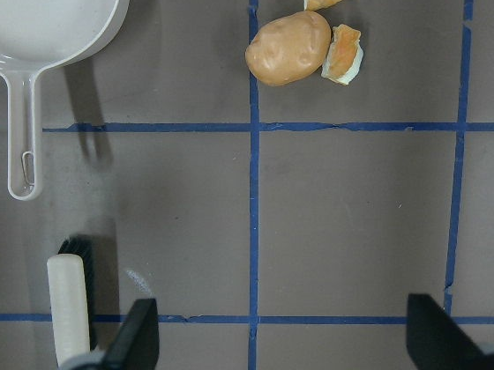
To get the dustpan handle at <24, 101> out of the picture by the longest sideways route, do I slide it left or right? right
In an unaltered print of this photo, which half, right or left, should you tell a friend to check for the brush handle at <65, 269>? left
